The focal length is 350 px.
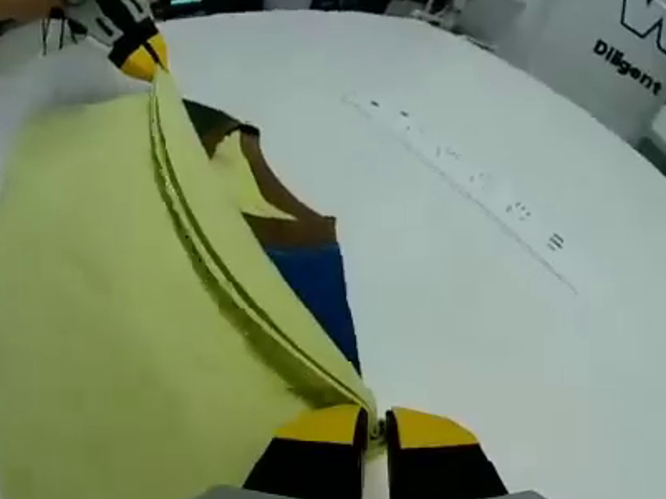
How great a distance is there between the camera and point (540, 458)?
0.422ft

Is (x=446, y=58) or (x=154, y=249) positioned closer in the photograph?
(x=154, y=249)

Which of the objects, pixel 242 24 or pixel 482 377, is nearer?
pixel 482 377

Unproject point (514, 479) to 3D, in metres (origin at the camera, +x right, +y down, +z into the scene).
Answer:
(0.082, 0.110, 0.122)

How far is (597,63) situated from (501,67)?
5.752 feet

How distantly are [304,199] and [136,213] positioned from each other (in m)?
0.108

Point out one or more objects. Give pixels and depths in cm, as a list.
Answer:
- white power strip (459, 173): 28.5 cm
- garment (105, 314): 14.3 cm

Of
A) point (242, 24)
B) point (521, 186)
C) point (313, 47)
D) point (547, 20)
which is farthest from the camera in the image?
point (547, 20)

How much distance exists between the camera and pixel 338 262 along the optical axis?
191mm

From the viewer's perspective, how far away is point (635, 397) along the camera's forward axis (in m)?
0.152

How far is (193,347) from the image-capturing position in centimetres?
14.3

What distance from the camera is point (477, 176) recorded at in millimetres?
288

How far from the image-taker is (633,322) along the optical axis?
0.197 m

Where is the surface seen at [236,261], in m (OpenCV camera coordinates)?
(-0.047, 0.006, 0.166)

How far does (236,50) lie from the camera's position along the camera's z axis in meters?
0.414

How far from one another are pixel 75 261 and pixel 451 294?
0.217 metres

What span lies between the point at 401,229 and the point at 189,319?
141 millimetres

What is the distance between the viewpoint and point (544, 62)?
1.828 metres
